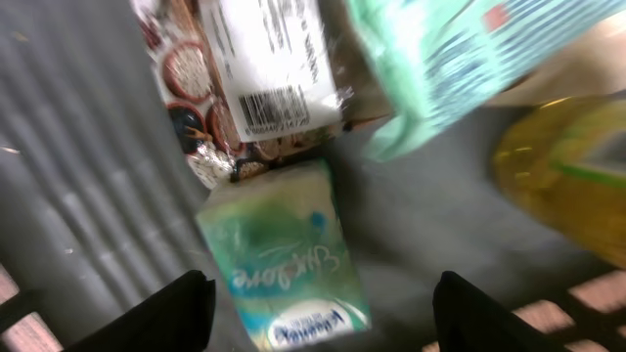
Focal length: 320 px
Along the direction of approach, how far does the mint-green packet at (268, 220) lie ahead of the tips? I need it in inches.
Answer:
~0.8 inches
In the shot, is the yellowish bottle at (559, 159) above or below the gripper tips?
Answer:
Above
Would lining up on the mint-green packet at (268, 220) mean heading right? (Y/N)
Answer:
N
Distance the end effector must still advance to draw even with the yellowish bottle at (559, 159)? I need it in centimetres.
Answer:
~3.2 centimetres
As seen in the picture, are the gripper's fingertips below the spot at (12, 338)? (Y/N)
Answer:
N
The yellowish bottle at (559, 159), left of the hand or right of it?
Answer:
Right
